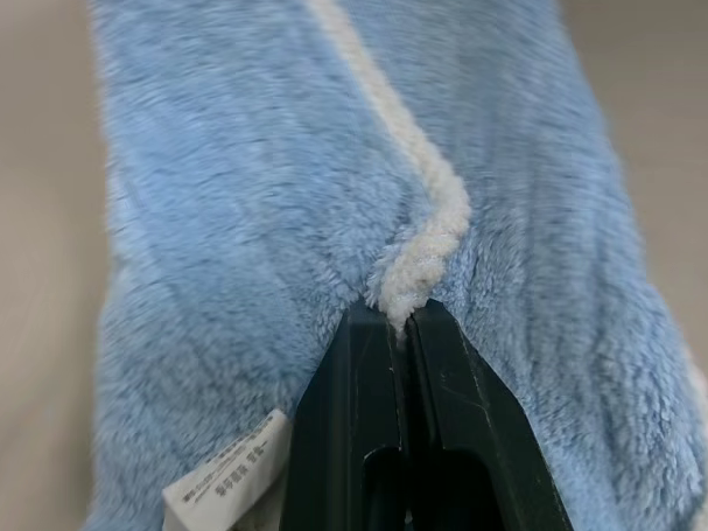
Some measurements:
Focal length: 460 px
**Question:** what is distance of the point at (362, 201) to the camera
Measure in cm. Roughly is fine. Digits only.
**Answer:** 9

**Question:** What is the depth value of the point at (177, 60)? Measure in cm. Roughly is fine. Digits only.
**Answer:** 10

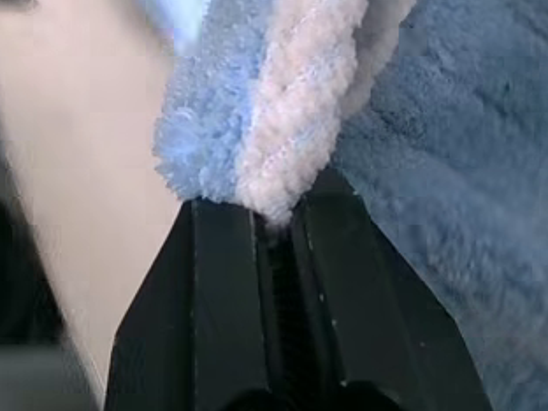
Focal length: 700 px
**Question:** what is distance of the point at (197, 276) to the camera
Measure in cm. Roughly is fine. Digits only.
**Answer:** 7

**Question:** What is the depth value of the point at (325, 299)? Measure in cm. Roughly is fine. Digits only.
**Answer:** 7

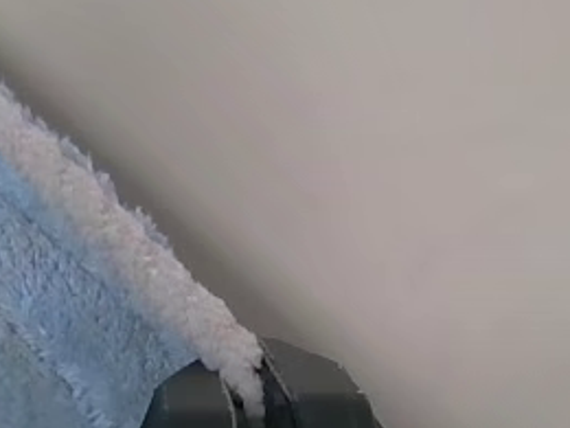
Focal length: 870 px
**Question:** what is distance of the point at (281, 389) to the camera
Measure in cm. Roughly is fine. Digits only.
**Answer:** 8

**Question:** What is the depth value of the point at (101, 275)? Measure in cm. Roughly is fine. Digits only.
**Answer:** 10

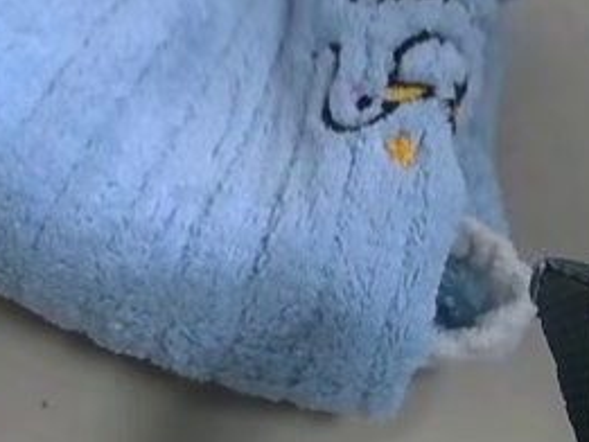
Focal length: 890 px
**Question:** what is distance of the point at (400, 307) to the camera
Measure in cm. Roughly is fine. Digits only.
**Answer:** 15

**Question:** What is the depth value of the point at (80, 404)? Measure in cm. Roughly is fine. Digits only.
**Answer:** 15

